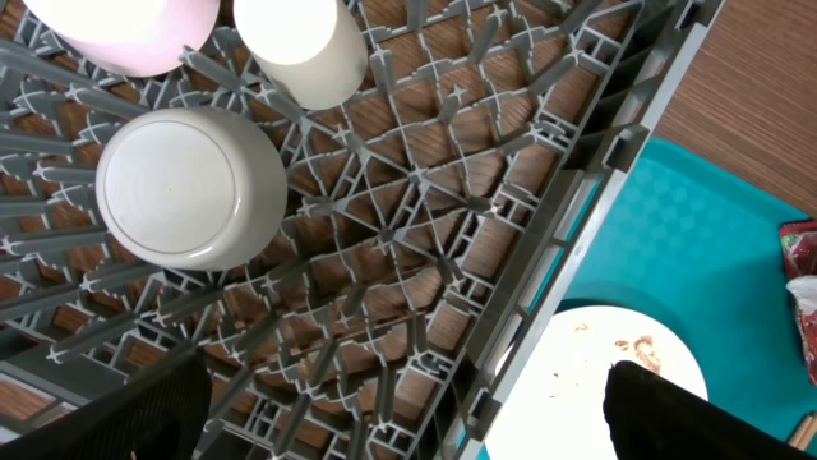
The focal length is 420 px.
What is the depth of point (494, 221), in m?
0.344
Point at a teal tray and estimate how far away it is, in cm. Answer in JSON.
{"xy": [682, 263], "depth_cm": 35.2}
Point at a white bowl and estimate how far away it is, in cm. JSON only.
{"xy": [192, 174], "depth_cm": 25.0}
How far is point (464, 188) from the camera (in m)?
0.341
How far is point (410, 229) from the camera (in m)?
0.337
